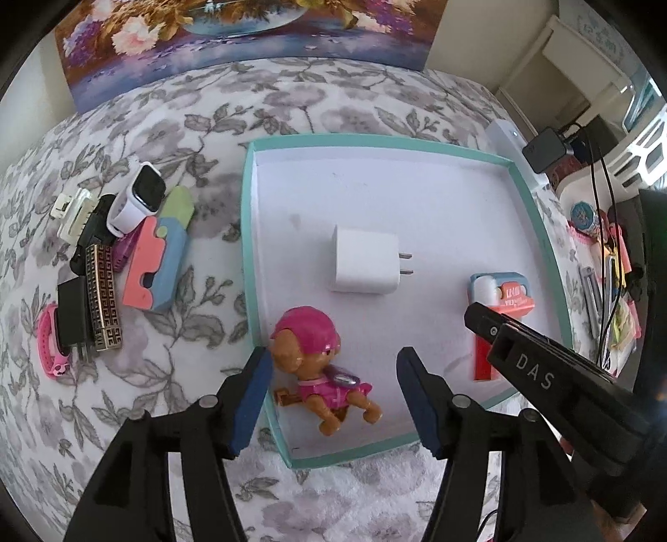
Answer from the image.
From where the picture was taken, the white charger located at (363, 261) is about 15.9 cm away.
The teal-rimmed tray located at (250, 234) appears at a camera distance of 15.8 cm.
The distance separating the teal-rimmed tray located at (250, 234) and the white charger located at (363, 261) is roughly 7.5 cm.
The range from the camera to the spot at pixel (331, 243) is 18.9 cm.
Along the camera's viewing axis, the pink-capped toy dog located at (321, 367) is 14.0 cm out.
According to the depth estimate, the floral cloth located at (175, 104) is 20.6 cm from the camera.
